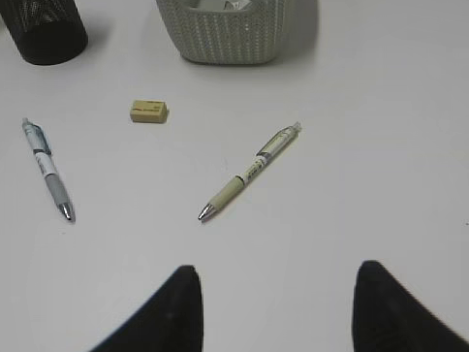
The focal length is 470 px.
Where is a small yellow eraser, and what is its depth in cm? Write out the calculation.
Pixel: (149, 112)
Edge pixels: (130, 111), (167, 112)
Size in the image = √((167 - 130)² + (112 - 111)²) = 37 px
True size ≈ 3.6 cm
Depth = focal length × true size / size in the image = 470 × 3.6 / 37 = 45.7 cm
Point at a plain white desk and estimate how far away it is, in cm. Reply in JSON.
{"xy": [428, 181], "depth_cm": 43.4}
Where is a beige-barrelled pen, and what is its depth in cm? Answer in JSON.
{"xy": [249, 171], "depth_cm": 43.0}
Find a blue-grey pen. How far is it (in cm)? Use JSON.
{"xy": [46, 169], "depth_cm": 43.3}
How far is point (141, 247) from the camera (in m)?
0.391
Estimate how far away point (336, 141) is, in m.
0.466
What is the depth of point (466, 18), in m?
0.591
